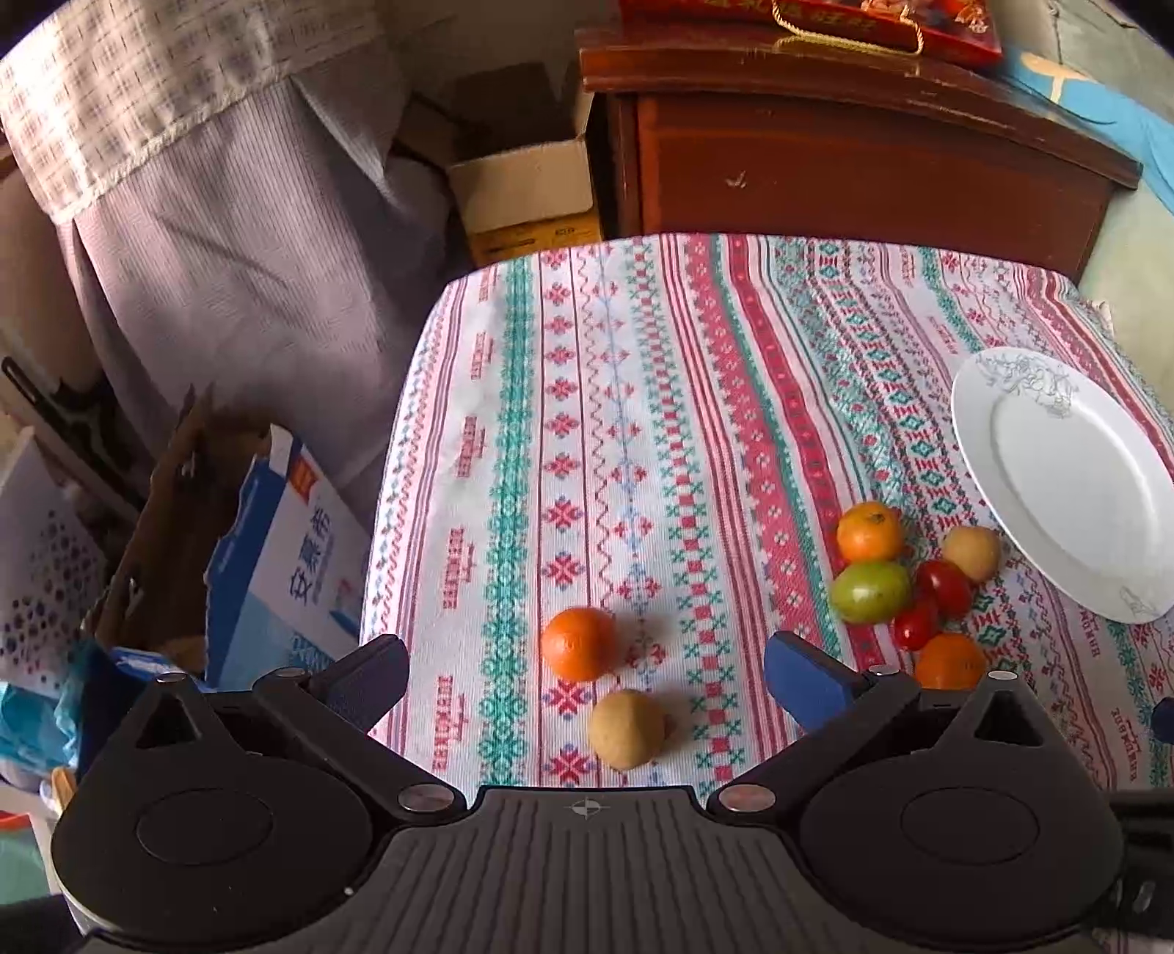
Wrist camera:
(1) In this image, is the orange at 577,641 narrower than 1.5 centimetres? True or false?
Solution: false
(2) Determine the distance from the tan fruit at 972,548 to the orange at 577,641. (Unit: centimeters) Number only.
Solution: 18.7
